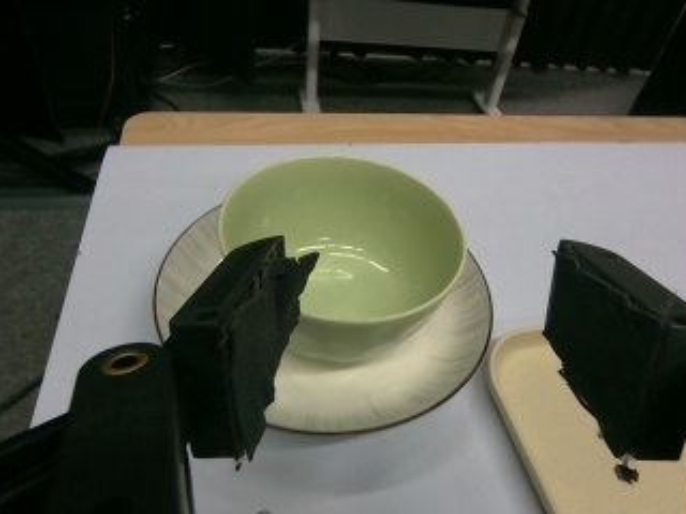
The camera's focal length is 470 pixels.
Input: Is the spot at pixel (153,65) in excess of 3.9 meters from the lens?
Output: No
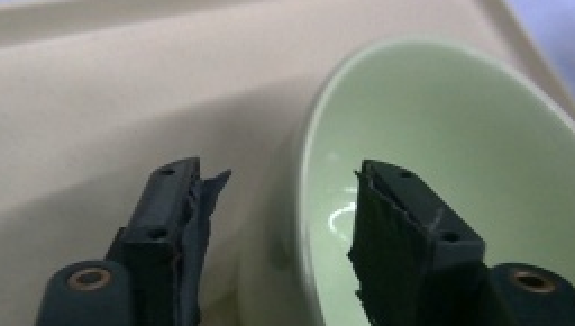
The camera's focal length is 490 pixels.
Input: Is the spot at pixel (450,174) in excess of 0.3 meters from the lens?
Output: No
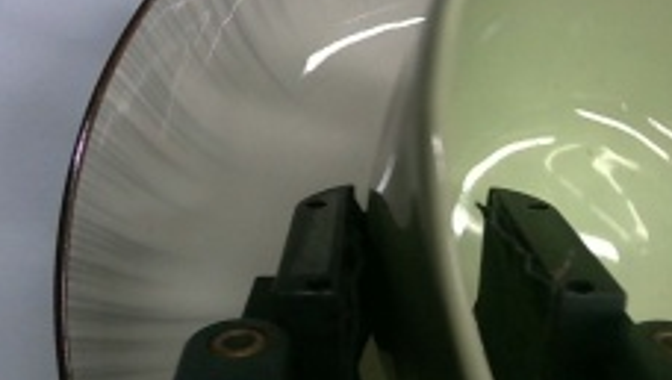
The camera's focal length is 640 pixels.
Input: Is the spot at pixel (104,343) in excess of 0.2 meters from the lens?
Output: No
